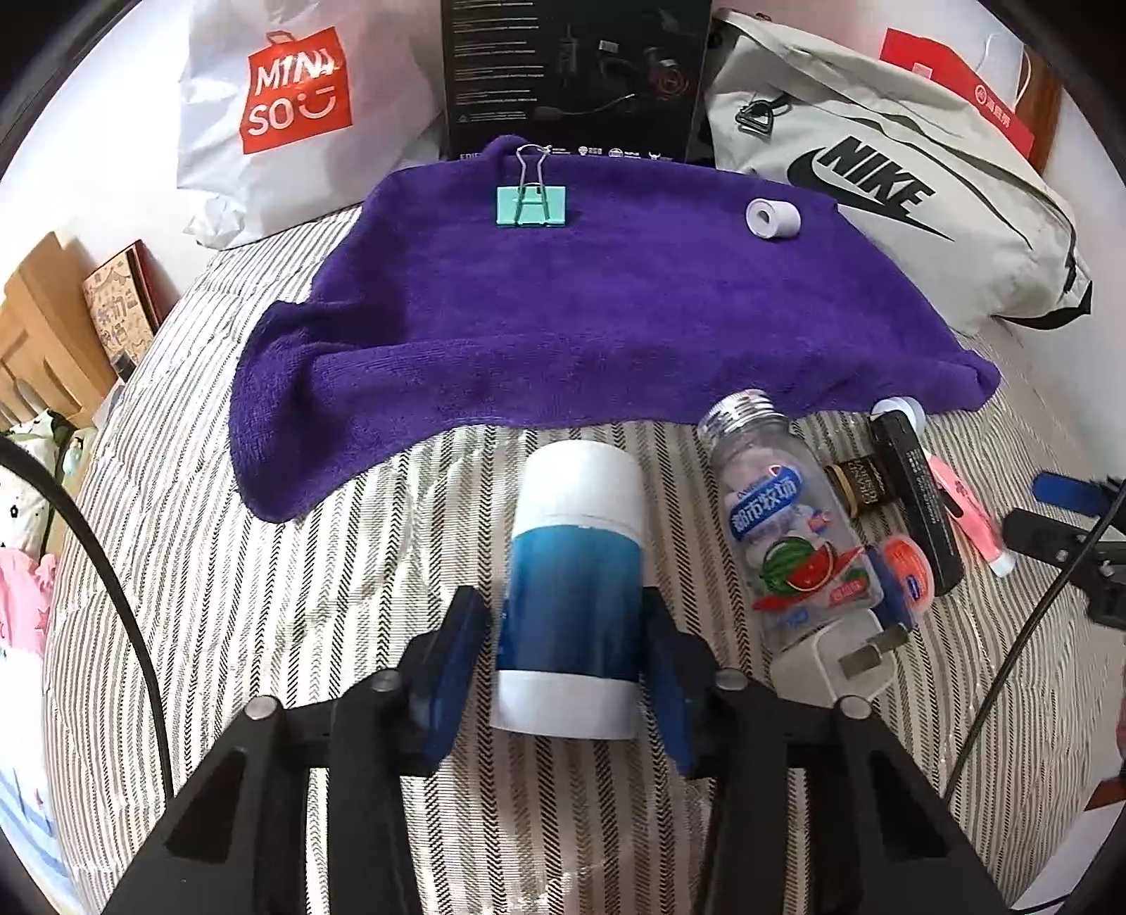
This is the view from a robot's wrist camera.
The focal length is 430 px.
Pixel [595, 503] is 34 mm above the table.
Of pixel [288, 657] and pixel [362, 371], pixel [288, 657] is lower.
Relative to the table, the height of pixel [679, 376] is 26 mm.
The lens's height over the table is 126 mm.
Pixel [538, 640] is 32 mm above the table.
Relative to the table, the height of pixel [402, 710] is 43 mm.
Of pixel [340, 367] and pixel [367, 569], pixel [340, 367] is higher.
